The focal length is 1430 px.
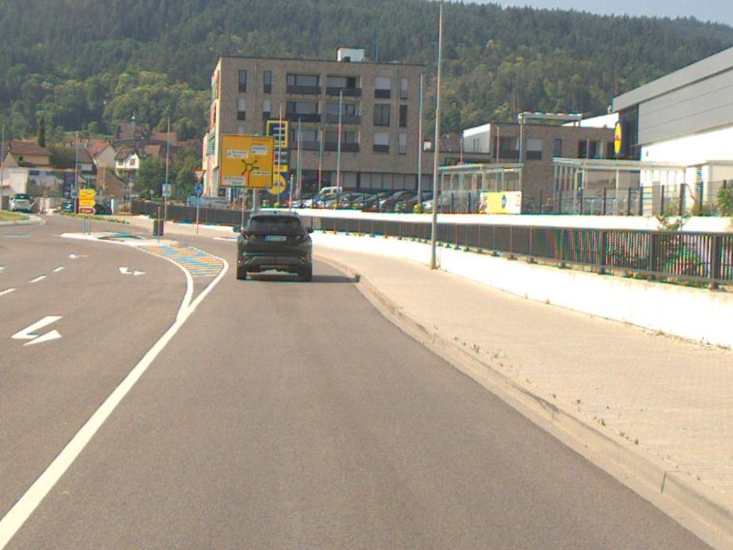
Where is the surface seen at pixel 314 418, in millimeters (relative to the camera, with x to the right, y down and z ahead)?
(-417, 1069, 11319)

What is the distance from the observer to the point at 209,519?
747 cm

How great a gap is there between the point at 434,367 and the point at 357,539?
8.59 metres

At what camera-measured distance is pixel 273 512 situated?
7.59 m

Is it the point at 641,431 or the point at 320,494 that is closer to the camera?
the point at 320,494

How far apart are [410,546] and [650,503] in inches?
73.2

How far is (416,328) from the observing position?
20.6m

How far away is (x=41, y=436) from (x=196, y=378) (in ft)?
12.5

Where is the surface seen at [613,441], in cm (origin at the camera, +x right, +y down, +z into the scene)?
(167, 107, 986)

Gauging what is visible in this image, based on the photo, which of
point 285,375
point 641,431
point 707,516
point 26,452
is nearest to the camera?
point 707,516

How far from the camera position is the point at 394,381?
14.0 metres

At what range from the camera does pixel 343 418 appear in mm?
11357

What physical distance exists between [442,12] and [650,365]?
2921cm

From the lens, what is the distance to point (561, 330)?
754 inches

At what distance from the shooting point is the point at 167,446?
9817 mm

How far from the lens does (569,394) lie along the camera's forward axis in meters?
12.2

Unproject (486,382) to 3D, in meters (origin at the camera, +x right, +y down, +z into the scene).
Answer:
(1.15, 0.99, 13.98)

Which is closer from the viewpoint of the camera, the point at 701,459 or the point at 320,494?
the point at 320,494

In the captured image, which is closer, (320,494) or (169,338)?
(320,494)

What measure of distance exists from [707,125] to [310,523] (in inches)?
2306

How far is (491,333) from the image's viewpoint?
18.3 meters

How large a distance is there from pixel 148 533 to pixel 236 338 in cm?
1154

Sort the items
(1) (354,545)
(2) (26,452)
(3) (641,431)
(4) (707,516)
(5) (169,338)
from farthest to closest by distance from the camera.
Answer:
(5) (169,338) > (3) (641,431) > (2) (26,452) > (4) (707,516) > (1) (354,545)
